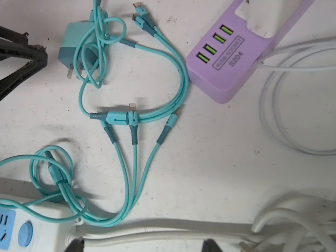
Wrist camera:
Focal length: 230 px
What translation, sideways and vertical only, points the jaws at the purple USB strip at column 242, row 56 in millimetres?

right 87, up 42

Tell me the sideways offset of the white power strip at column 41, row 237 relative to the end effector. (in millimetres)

left 91

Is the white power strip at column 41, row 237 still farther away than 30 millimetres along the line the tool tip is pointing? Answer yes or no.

Yes.

